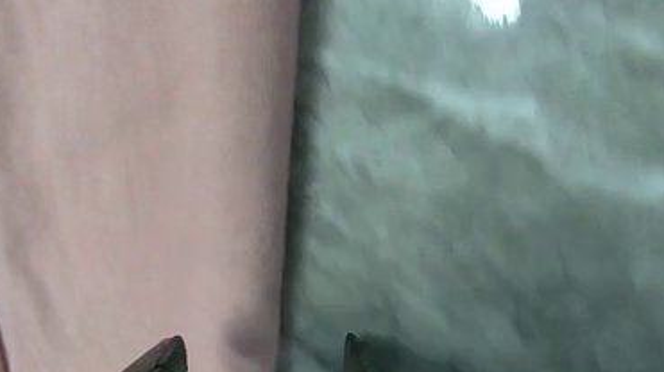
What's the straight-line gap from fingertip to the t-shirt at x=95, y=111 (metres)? 0.071
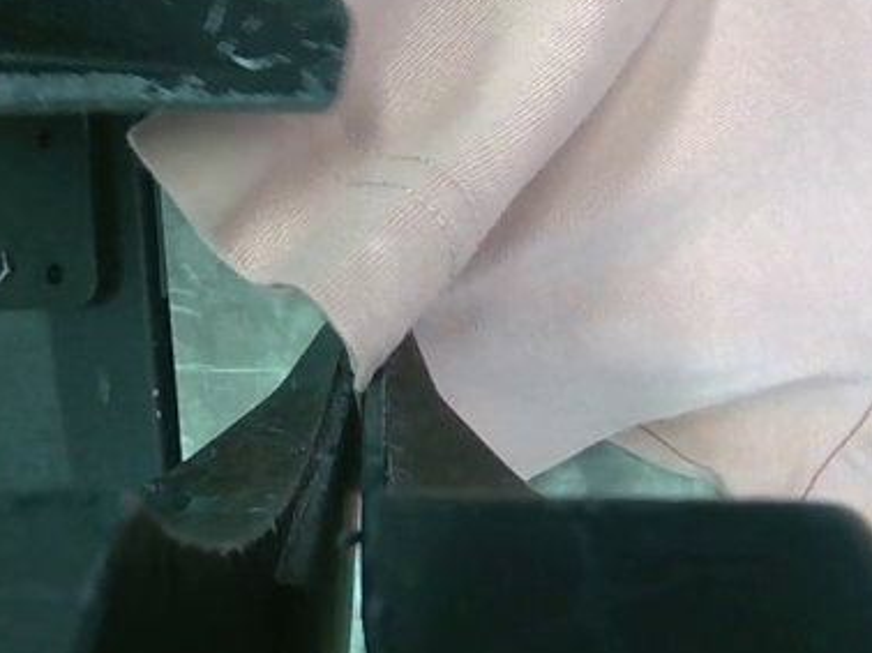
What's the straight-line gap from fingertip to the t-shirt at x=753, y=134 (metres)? 0.100
